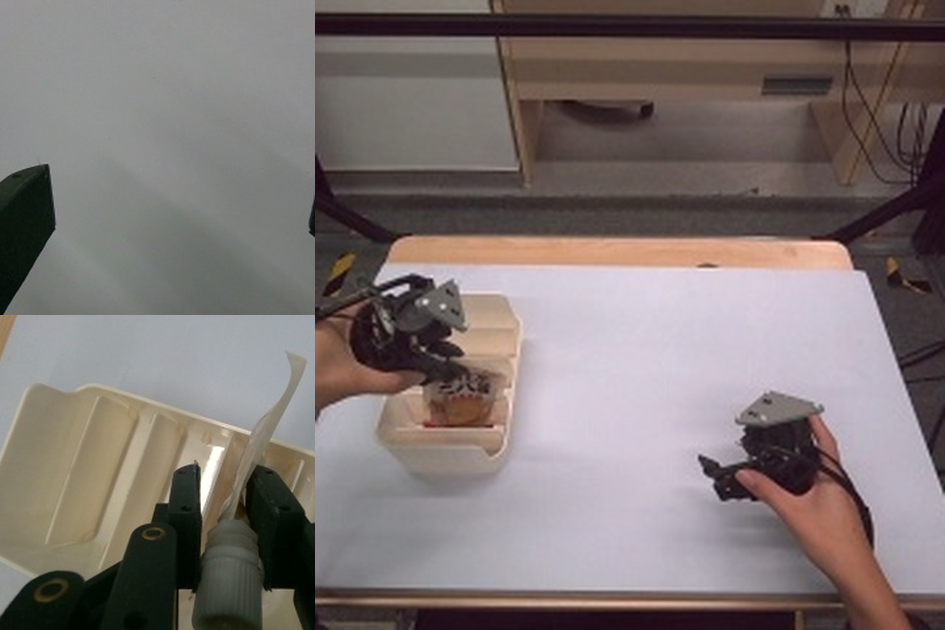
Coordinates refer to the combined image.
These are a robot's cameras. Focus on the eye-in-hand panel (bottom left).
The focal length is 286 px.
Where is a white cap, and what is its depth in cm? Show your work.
Position in the image: (228, 577)
Edges: (202, 574), (262, 574)
Size in pixels = 262 - 202 = 60 px
Actual size ≈ 1.7 cm
Depth = focal length × actual size / size in pixels = 286 × 1.7 / 60 = 8.1 cm
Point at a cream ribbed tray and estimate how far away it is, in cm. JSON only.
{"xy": [79, 478], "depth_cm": 22.6}
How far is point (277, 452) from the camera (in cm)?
21.1
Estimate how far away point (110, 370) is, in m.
0.28
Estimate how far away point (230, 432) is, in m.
0.21
